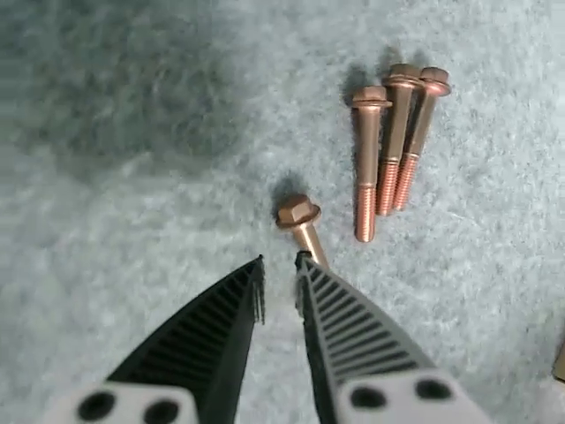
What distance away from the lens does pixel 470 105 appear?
24.2 centimetres

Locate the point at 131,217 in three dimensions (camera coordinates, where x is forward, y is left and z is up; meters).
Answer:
(0.146, 0.055, -0.003)

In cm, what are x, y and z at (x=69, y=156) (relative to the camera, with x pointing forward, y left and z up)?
(13.5, 7.2, 1.8)

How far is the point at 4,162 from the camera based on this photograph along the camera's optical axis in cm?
12.6

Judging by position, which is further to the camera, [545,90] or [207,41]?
[545,90]

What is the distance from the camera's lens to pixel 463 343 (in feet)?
0.843

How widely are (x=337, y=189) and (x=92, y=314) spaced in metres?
0.118

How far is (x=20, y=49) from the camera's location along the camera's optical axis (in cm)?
12.5

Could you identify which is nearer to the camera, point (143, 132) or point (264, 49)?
point (143, 132)

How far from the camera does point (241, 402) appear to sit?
17.7 cm

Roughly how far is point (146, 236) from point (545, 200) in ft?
0.935

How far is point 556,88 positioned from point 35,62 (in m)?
0.328

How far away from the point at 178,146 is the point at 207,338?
8.1 centimetres

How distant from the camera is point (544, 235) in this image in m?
0.298

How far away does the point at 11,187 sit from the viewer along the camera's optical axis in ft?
0.418

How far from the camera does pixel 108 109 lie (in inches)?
5.49

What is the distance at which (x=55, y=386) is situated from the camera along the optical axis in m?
0.140

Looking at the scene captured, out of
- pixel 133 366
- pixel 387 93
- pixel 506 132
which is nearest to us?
pixel 133 366

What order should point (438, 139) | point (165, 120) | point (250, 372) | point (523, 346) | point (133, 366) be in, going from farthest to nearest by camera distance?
1. point (523, 346)
2. point (438, 139)
3. point (250, 372)
4. point (165, 120)
5. point (133, 366)

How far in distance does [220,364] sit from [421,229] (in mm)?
168

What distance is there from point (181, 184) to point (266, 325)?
74 mm

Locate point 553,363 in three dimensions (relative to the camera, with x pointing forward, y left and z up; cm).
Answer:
(32.4, -22.1, -12.4)
